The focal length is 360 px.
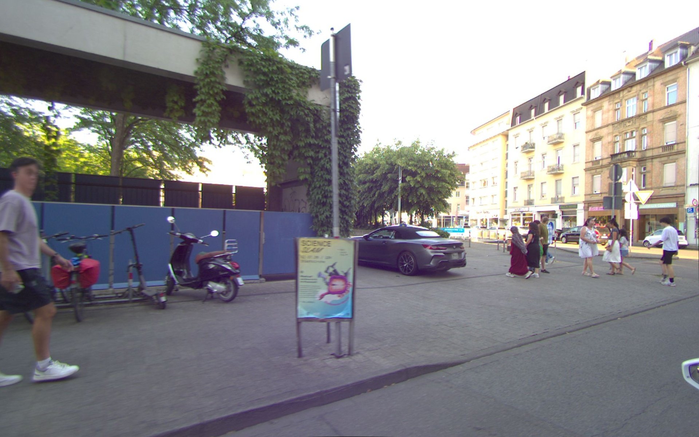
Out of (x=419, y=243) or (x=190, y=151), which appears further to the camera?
(x=190, y=151)

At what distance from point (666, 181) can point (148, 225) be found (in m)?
43.5

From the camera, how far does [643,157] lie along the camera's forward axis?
35952mm

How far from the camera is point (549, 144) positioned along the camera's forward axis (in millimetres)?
49503

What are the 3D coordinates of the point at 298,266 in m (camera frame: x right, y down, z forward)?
(-0.59, 0.47, 3.90)

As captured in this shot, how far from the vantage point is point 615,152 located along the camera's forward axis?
1509 inches

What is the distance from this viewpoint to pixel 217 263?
235 inches

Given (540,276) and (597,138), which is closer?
(540,276)

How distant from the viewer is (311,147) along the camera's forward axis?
8693 mm

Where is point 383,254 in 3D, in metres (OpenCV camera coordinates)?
(0.96, 1.00, 11.19)

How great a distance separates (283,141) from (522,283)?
7.00 metres

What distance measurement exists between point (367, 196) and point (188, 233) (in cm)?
2221

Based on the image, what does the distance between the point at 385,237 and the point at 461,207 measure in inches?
2583

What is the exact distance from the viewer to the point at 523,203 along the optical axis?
54948mm

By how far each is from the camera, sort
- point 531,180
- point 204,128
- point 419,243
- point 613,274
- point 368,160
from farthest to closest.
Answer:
point 531,180 → point 368,160 → point 613,274 → point 419,243 → point 204,128

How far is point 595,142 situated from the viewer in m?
42.2

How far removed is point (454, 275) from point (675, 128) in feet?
121

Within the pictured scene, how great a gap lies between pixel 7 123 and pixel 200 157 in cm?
998

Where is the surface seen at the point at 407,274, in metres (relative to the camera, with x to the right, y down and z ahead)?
(1.57, 1.46, 10.18)

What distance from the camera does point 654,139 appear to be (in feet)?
115

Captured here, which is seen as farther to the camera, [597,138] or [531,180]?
[531,180]

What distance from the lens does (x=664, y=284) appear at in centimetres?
957

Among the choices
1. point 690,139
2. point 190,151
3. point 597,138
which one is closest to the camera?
point 190,151
